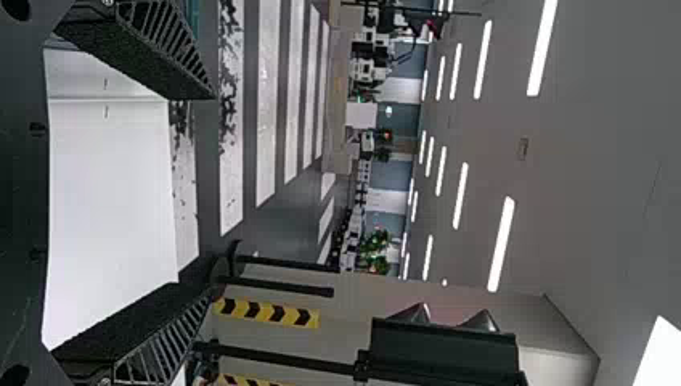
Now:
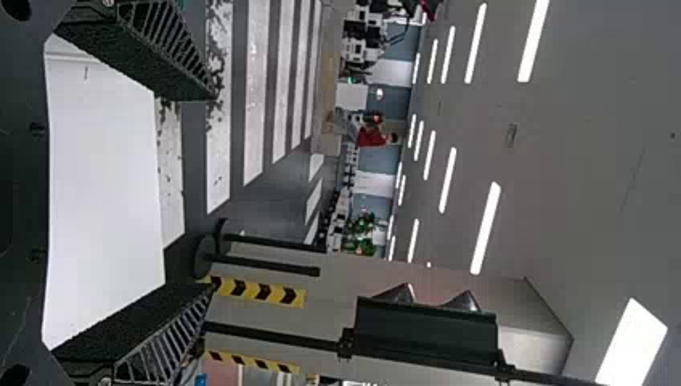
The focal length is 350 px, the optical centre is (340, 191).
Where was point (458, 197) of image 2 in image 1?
[472, 212]
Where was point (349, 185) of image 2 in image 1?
[361, 203]
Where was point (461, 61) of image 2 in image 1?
[469, 77]
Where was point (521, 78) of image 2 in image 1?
[530, 91]
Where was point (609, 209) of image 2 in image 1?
[629, 223]
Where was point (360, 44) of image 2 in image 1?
[368, 64]
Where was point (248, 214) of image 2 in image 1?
[261, 235]
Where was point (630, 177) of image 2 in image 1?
[649, 189]
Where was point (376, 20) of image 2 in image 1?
[383, 40]
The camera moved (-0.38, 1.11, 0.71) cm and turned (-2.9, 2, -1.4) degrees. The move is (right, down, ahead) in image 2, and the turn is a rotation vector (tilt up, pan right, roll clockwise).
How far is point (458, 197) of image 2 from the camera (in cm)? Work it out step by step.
In image 1: (472, 212)
Lens distortion: small
With the camera's turn undone = (472, 212) rotated by (2.9, -2, 1.4) degrees = (458, 197)
Disparity in x = 458 - 458 = 0 px, too small to triangulate
Estimated depth ~ 568.3 cm
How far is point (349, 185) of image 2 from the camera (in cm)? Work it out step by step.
In image 1: (361, 203)
Lens distortion: small
With the camera's turn undone = (361, 203) rotated by (2.9, -2, 1.4) degrees = (349, 186)
Disparity in y = 186 - 185 = 1 px, too small to triangulate
Estimated depth ~ 1484.3 cm
